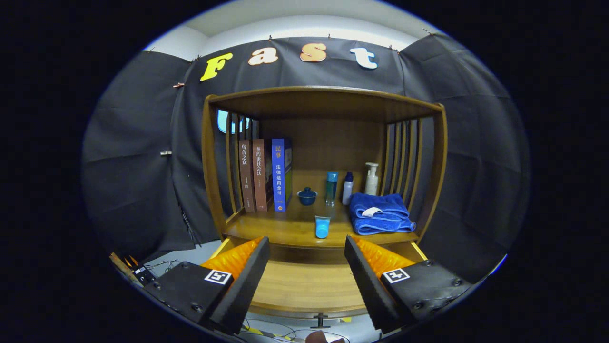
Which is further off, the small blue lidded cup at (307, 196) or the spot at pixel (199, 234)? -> The spot at pixel (199, 234)
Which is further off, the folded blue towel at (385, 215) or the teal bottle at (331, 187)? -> The teal bottle
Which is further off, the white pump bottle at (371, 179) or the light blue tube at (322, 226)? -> The white pump bottle
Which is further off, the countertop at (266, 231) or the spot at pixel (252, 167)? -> The spot at pixel (252, 167)
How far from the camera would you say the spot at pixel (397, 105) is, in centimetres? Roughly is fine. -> 28 centimetres
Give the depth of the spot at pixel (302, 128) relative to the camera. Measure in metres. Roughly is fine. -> 0.61 metres
